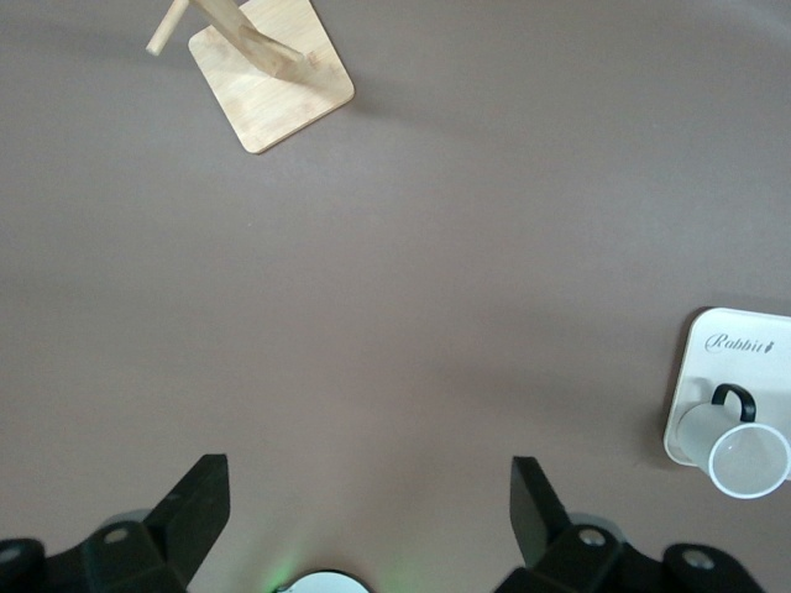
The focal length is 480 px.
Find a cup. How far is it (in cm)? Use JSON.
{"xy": [739, 451], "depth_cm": 62.5}
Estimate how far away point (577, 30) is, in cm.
58.1
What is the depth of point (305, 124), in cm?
60.5
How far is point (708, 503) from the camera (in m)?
0.669
